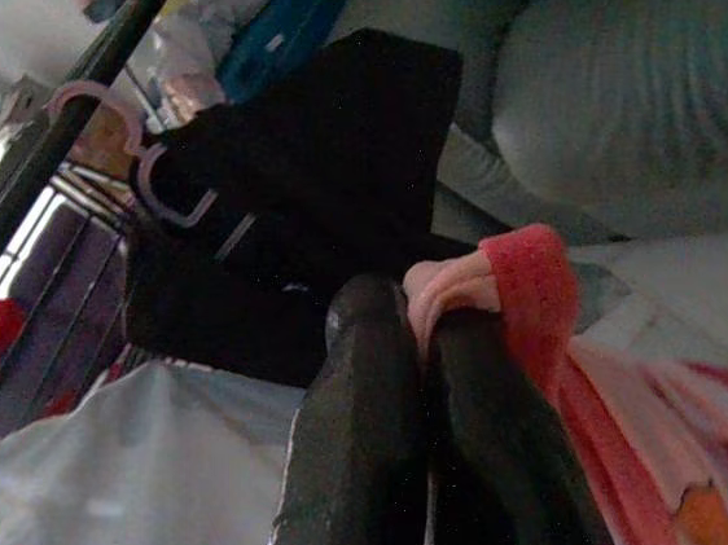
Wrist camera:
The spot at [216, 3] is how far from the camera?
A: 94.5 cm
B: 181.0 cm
A: 94.5 cm
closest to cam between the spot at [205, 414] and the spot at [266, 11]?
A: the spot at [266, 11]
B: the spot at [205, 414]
B: the spot at [205, 414]
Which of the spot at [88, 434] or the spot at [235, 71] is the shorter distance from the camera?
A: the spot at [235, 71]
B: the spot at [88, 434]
B: the spot at [88, 434]
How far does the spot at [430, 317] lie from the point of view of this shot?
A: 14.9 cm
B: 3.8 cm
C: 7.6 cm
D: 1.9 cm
C: 7.6 cm
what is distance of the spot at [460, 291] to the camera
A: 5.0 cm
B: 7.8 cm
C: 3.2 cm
B: 7.8 cm
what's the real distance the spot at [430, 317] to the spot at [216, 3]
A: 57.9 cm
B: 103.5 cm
B: 103.5 cm
